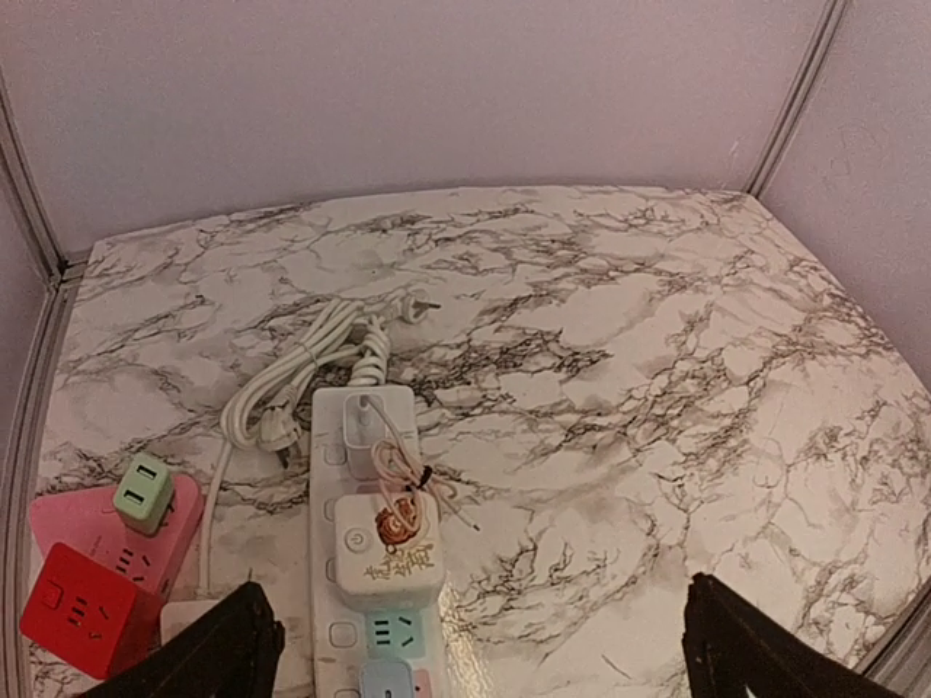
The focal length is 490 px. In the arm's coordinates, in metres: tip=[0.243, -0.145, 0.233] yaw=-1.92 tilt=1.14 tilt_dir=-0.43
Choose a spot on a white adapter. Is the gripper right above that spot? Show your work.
White adapter: pixel (389, 566)
Going straight down, the gripper lands at: (426, 672)
Offset right in the picture ≈ -0.024 m
Offset up in the picture ≈ 0.050 m
Picture right, in the arm's axes = (cos(yaw), sin(yaw)) = (cos(-1.92), sin(-1.92)) = (-0.342, -0.940)
Picture up, in the arm's axes = (-sin(yaw), cos(yaw)) = (0.940, -0.342)
Move = offset right × picture right + offset up × picture up = -0.024 × (-0.342, -0.940) + 0.050 × (0.940, -0.342) = (0.055, 0.005) m
Target = tip + move = (0.243, -0.145) + (0.055, 0.005) = (0.298, -0.140) m
Length of the move = √(0.055² + 0.005²) = 0.055 m
Lined up (within 0.02 m)? 0.055 ≥ 0.02, so no
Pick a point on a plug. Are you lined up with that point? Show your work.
Plug: pixel (143, 495)
Going straight down, the gripper lands at: (426, 672)
Offset right in the picture ≈ -0.176 m
Offset up in the picture ≈ 0.074 m
Picture right, in the arm's axes = (cos(yaw), sin(yaw)) = (cos(-1.92), sin(-1.92)) = (-0.342, -0.940)
Picture up, in the arm's axes = (-sin(yaw), cos(yaw)) = (0.940, -0.342)
Move = offset right × picture right + offset up × picture up = -0.176 × (-0.342, -0.940) + 0.074 × (0.940, -0.342) = (0.130, 0.140) m
Target = tip + move = (0.243, -0.145) + (0.130, 0.140) = (0.373, -0.005) m
Length of the move = √(0.130² + 0.140²) = 0.191 m
Lined up (within 0.02 m)? 0.191 ≥ 0.02, so no
